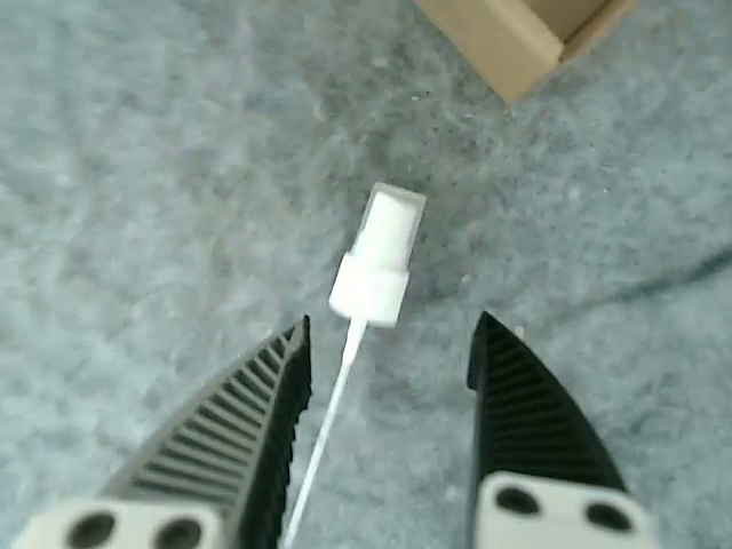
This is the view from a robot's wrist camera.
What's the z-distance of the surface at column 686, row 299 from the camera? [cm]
The depth is 16.5 cm.
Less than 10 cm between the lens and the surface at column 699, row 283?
No.
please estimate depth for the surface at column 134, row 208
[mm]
Depth: 179 mm.
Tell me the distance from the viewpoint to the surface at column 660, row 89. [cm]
That's 15.7 cm.
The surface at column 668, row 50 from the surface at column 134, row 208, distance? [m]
Approximately 0.178 m.
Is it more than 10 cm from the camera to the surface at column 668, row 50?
Yes.
